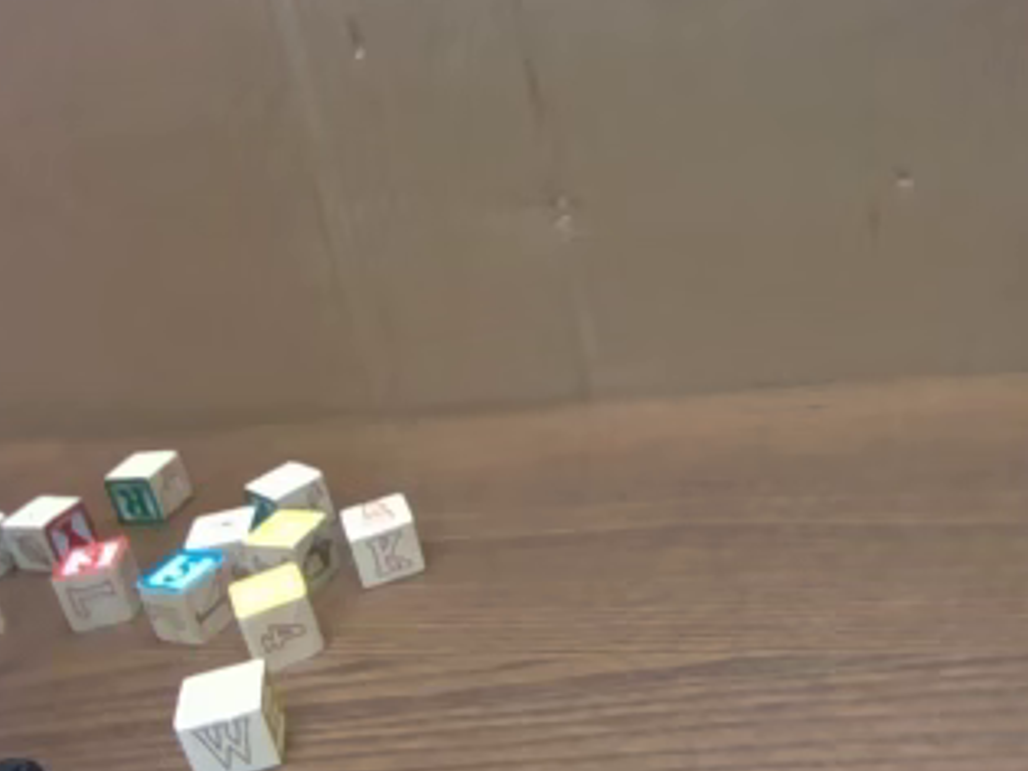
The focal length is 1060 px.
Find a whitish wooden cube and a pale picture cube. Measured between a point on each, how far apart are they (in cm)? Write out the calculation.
Whitish wooden cube: pixel (230, 717), depth ~ 37.9 cm
Pale picture cube: pixel (275, 615), depth ~ 44.2 cm
Gap in the image plane ~ 2.6 cm
Depth gap = 44.2 - 37.9 = 6.3 cm
Straight-line distance = sqrt(gap in the image plane**2 + depth gap**2) = sqrt(2.6**2 + 6.3**2) = 6.8 cm
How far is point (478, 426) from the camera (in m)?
0.652
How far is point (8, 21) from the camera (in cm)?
63.5
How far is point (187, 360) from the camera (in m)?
0.714
